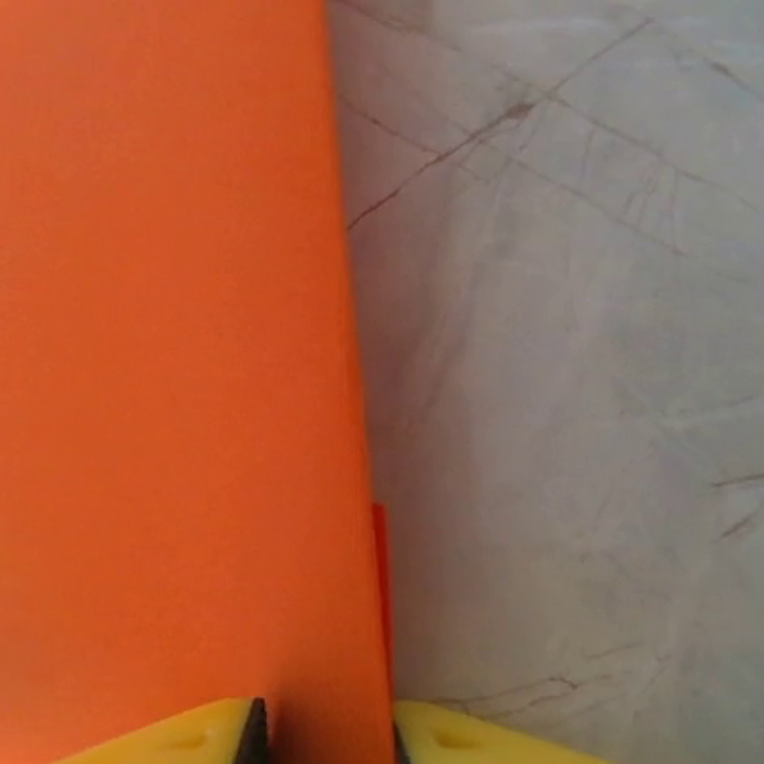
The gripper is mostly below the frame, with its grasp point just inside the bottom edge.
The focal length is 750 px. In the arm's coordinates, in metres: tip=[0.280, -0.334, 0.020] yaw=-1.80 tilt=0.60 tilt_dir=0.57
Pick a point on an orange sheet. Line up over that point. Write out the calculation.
Orange sheet: at (148, 528)
Going straight down, the gripper lands at: (322, 737)
Offset right in the picture ≈ -0.030 m
Offset up in the picture ≈ 0.024 m
Picture right, in the arm's axes = (cos(yaw), sin(yaw)) = (cos(-1.80), sin(-1.80)) = (-0.227, -0.974)
Picture up, in the arm's axes = (-sin(yaw), cos(yaw)) = (0.974, -0.227)
Move = offset right × picture right + offset up × picture up = -0.030 × (-0.227, -0.974) + 0.024 × (0.974, -0.227) = (0.030, 0.024) m
New position = tip + move = (0.280, -0.334) + (0.030, 0.024) = (0.310, -0.310) m
Length of the move = √(0.030² + 0.024²) = 0.038 m
Lined up to begin with (within 0.02 m)? 0.038 ≥ 0.02, so no
